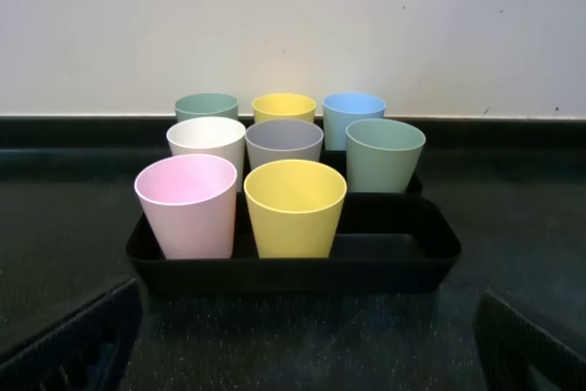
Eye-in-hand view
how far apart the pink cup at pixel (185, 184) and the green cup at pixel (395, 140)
About 21.3 centimetres.
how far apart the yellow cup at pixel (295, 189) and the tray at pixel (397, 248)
About 12.0 centimetres.
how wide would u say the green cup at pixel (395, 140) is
About 6.6 centimetres.
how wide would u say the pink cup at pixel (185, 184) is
About 6.5 centimetres.
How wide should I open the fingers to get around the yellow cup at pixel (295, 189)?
About 6.6 centimetres.
